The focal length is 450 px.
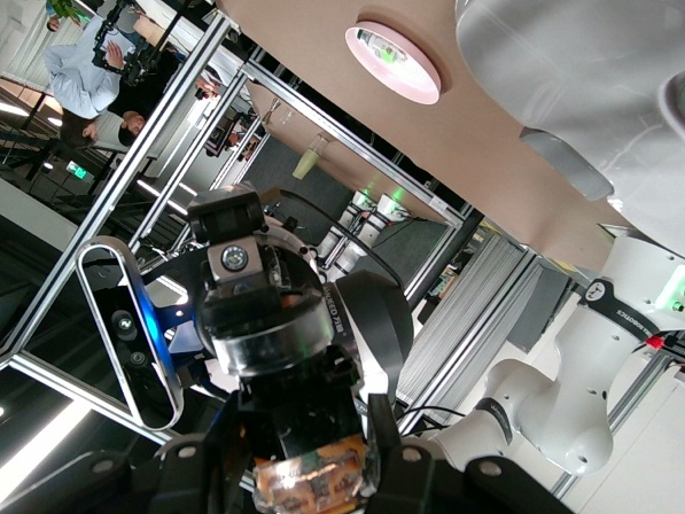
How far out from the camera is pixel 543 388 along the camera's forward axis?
76.8 centimetres

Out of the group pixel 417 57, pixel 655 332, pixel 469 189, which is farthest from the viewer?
pixel 469 189

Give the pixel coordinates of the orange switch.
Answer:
(314, 473)

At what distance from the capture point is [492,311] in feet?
4.779

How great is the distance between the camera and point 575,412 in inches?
27.20

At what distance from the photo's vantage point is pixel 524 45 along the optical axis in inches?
7.61

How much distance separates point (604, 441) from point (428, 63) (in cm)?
63.0

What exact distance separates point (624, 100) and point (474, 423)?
2.244 feet

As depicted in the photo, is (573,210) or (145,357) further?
(573,210)

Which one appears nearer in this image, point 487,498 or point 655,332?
point 487,498

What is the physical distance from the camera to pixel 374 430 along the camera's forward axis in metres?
0.130

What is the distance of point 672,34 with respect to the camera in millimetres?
141

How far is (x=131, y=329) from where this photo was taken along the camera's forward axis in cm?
26.3

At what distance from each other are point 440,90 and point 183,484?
0.700 meters

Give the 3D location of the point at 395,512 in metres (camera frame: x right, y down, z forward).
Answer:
(0.011, 0.051, 0.088)

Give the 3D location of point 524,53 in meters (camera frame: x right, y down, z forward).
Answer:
(0.082, -0.092, 0.198)

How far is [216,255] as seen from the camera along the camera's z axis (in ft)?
0.495

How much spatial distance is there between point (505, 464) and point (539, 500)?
13mm
